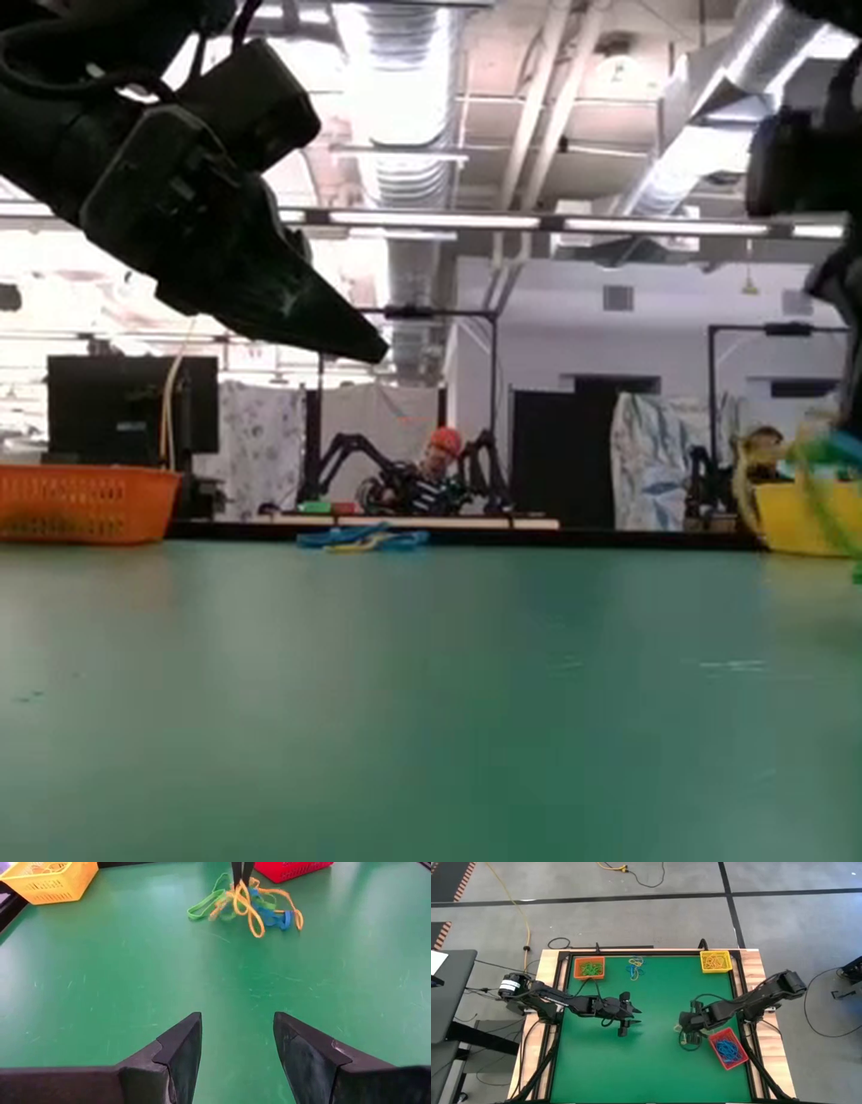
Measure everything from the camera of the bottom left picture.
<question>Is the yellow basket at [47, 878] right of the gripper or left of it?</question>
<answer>Left.</answer>
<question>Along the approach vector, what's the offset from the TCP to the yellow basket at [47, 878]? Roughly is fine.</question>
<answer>0.29m.</answer>
